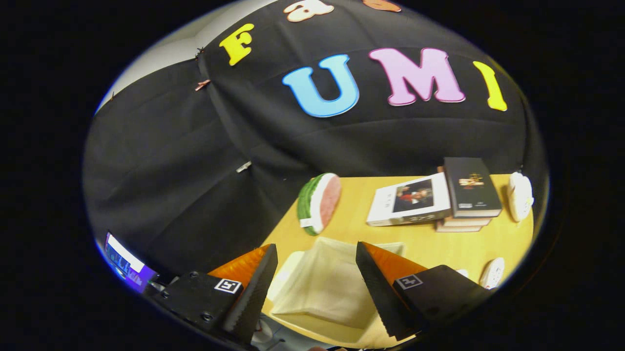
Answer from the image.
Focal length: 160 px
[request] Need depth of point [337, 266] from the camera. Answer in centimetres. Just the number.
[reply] 41.3
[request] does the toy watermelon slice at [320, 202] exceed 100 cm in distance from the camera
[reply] No.
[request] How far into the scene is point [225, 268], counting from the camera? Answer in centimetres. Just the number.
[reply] 8.6
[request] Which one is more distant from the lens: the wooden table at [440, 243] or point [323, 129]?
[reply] point [323, 129]
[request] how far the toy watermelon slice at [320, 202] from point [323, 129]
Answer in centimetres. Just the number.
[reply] 44.0
